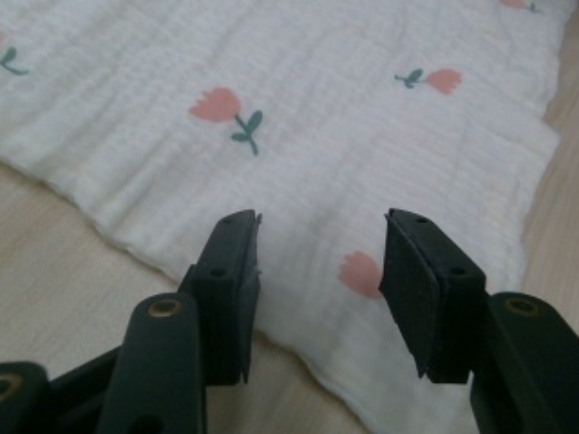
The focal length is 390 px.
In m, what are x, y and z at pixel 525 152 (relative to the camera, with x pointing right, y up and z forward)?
(0.100, 0.027, 0.167)

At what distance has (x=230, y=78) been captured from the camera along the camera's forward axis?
15.0cm

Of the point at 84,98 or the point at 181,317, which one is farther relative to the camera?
the point at 84,98

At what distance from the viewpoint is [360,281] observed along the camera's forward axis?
12.7 cm

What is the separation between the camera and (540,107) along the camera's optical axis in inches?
7.14

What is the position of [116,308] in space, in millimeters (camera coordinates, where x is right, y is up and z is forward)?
(-48, -25, 108)

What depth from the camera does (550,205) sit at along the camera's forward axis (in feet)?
0.52

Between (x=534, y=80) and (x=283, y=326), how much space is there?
171mm

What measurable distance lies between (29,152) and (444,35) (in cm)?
18.2

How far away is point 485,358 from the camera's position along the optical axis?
7.1cm

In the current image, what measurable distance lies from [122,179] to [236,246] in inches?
2.46

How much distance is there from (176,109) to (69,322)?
0.08 m

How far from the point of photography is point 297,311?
11.9 cm

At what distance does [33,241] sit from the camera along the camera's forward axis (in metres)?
0.11

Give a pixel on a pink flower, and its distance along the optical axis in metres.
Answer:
[219, 105], 0.144 metres

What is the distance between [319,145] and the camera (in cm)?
14.6

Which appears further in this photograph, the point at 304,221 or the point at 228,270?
the point at 304,221

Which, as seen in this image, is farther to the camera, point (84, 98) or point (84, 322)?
point (84, 98)
